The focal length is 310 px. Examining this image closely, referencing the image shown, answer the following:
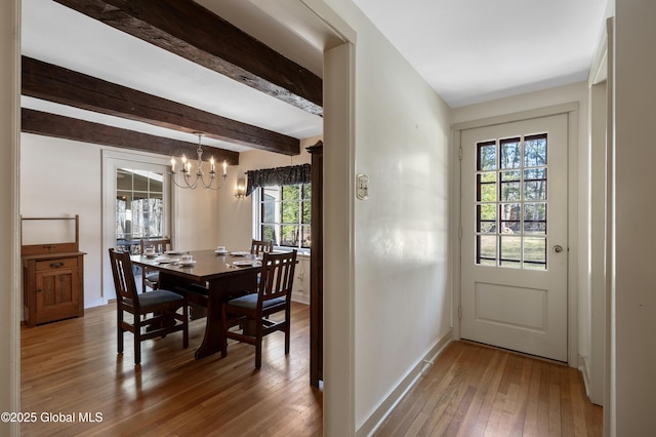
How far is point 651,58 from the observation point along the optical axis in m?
1.23

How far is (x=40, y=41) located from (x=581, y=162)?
4.04 meters

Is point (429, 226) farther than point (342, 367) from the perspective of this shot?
Yes

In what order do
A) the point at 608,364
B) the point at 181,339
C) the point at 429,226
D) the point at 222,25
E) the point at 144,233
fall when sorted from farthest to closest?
the point at 144,233, the point at 181,339, the point at 429,226, the point at 222,25, the point at 608,364

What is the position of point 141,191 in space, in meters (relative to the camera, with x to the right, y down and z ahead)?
(-2.92, -0.43, 4.93)

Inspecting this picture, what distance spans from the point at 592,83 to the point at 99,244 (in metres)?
5.66

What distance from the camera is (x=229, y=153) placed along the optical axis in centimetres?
533

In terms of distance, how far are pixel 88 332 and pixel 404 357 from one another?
325 centimetres

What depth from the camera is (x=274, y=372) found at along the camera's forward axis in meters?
2.50

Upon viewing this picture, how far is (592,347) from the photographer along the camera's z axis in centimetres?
212

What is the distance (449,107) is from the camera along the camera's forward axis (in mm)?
3109

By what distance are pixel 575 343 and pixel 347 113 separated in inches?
105

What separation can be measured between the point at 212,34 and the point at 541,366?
342 cm

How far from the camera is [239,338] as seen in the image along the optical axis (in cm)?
263

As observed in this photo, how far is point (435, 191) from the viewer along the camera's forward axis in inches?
110

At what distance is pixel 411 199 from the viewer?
2316 millimetres

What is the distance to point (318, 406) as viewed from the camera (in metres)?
2.07

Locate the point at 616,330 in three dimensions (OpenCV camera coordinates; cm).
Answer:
(119, 46, 130)

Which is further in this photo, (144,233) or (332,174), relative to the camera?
(144,233)

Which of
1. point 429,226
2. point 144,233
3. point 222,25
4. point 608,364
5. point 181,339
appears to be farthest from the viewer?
point 144,233

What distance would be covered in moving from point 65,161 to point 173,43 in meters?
3.53

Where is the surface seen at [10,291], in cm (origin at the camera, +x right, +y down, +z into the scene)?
(-67, 15, 66)

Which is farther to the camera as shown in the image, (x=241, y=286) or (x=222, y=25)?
(x=241, y=286)
